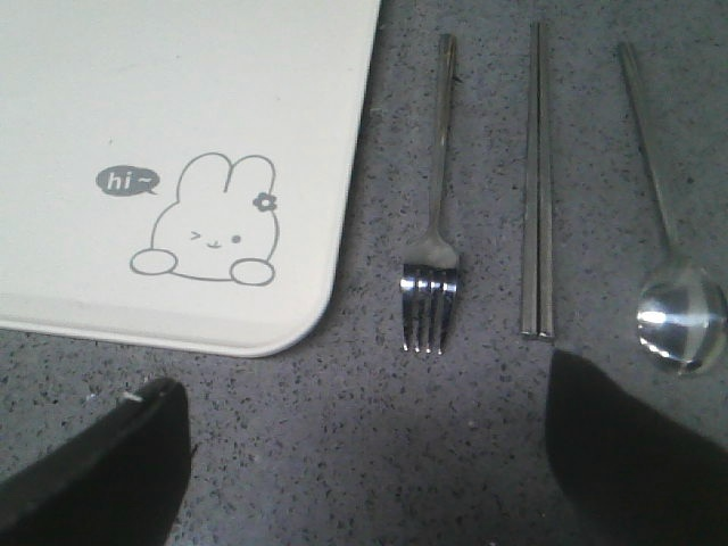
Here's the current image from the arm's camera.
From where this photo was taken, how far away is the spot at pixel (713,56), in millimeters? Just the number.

306

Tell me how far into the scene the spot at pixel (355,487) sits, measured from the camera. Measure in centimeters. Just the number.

21.7

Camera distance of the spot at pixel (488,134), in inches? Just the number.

11.3

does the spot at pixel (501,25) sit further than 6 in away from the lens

yes

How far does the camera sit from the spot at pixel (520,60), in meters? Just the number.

0.310

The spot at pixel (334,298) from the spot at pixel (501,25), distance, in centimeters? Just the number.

19.0

